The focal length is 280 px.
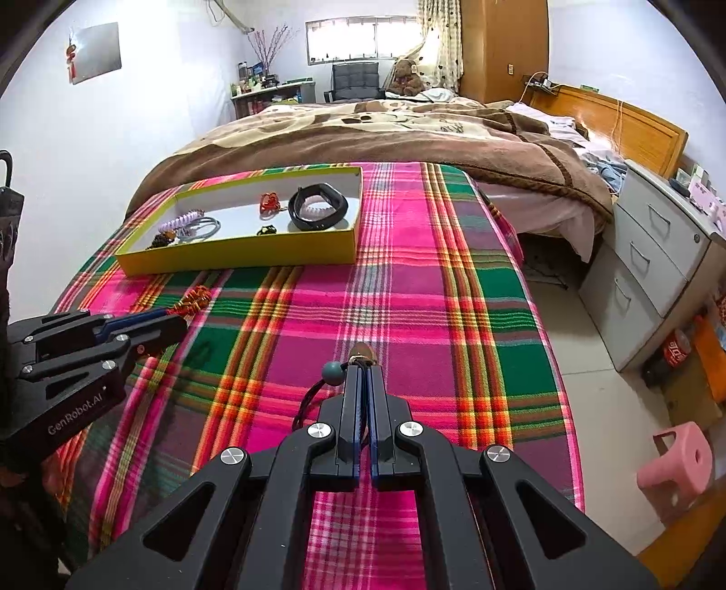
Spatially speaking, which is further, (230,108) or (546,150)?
(230,108)

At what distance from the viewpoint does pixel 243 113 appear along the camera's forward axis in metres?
2.12

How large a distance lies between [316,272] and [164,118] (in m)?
2.10

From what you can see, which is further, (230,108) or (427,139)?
(230,108)

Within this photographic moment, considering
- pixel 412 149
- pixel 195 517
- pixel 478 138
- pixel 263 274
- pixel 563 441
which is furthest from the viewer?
pixel 478 138

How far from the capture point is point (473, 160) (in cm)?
63.6

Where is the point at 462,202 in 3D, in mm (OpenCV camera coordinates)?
(121, -122, 302)

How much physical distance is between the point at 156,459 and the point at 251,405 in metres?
0.08

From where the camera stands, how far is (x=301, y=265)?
232 millimetres

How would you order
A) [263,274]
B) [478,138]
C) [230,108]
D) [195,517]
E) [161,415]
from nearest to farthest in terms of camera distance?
[195,517], [161,415], [263,274], [478,138], [230,108]

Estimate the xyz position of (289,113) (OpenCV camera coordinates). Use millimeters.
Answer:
(-373, -997, 1173)

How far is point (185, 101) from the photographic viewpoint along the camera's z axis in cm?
138.5

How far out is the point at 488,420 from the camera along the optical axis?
0.13 m

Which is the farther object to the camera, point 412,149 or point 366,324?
point 412,149

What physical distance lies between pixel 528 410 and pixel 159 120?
7.380 feet

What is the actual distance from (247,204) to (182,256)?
0.447ft

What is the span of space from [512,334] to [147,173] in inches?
80.38

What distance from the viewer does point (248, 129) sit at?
88.5cm

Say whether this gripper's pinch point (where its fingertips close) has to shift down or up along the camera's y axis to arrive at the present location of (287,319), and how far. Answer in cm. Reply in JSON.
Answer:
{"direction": "up", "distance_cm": 2.6}

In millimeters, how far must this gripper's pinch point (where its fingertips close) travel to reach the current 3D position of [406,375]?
38

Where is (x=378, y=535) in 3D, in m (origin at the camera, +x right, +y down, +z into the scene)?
(0.008, 0.106, 0.096)

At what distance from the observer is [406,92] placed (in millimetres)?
1987

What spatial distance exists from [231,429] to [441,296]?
0.17m

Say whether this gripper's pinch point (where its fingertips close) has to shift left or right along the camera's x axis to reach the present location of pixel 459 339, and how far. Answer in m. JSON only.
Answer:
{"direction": "right", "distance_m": 0.063}

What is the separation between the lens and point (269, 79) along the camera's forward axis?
1.97 m

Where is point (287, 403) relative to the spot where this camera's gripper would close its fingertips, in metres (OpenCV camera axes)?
(-0.042, 0.019, 0.018)

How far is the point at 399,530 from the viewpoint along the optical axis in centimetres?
9.7
